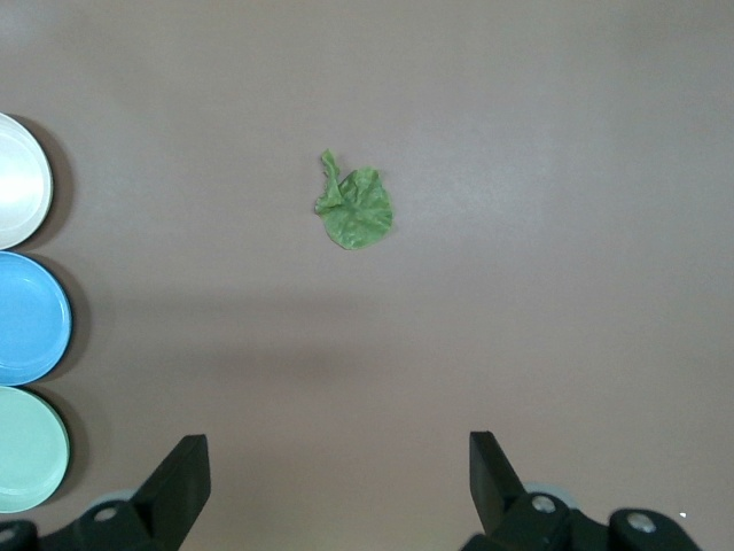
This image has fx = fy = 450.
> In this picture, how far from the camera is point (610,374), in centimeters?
I'd say 64.1 cm.
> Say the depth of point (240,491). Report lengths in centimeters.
The camera is 67.8 cm from point (240,491).
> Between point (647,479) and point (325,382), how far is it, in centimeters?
Just about 50.0 cm.
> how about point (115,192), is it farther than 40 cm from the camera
yes
